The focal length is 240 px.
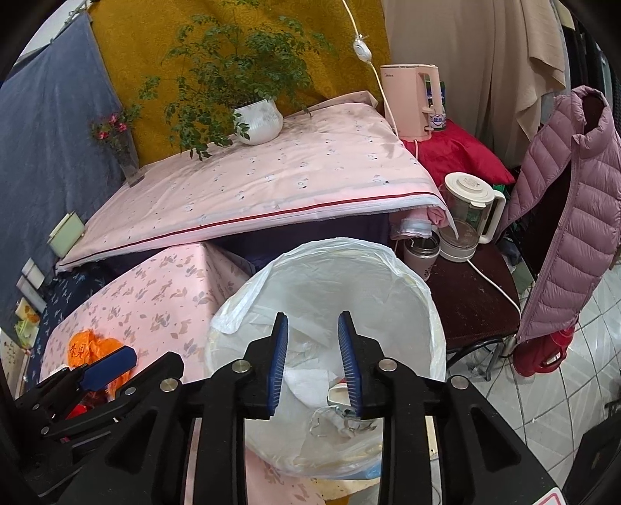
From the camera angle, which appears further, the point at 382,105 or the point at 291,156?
the point at 382,105

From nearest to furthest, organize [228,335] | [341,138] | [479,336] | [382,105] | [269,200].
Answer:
[228,335] → [269,200] → [479,336] → [341,138] → [382,105]

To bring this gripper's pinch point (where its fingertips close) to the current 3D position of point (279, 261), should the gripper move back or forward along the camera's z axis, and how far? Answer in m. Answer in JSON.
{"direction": "forward", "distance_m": 0.171}

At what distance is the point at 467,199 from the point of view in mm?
450

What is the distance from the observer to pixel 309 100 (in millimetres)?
795

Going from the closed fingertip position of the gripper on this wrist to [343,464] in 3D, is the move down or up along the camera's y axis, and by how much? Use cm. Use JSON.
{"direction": "down", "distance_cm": 12.3}

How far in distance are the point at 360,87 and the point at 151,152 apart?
1068 mm

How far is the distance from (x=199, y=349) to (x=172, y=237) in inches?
10.83

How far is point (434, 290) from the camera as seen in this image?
54.7cm

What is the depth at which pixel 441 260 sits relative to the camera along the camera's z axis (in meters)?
0.600

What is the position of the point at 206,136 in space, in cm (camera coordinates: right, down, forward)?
(-32.8, -39.0, 62.6)

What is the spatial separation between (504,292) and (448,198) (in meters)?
0.290

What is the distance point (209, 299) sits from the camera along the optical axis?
0.335 m

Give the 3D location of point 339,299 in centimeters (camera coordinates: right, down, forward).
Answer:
(4.2, 5.8, 35.7)

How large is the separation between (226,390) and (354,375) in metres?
0.045

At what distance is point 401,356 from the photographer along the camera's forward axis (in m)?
0.319

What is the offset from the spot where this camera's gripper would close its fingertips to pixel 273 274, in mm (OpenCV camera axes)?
(-49, -21, 169)

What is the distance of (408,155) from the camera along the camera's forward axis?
412mm

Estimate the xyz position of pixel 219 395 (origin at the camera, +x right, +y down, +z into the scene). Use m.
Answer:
(-0.029, 0.042, 0.062)

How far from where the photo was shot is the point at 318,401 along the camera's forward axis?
0.336 meters

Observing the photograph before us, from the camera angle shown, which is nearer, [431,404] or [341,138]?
[431,404]

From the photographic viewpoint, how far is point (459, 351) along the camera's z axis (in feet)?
1.563

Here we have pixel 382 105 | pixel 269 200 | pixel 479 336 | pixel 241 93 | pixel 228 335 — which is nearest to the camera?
pixel 228 335

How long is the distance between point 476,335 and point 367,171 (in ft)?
1.430

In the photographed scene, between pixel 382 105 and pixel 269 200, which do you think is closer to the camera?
pixel 269 200

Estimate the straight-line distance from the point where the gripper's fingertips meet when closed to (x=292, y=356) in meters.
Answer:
0.290

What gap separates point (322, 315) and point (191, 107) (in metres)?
0.633
